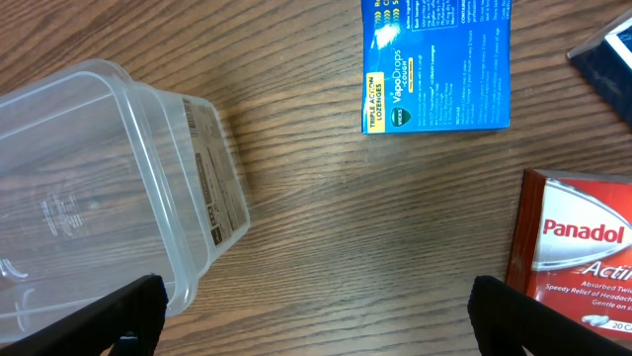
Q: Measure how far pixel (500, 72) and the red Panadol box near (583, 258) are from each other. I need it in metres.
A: About 0.111 m
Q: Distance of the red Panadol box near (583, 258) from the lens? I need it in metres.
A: About 0.174 m
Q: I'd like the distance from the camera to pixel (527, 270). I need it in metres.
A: About 0.186 m
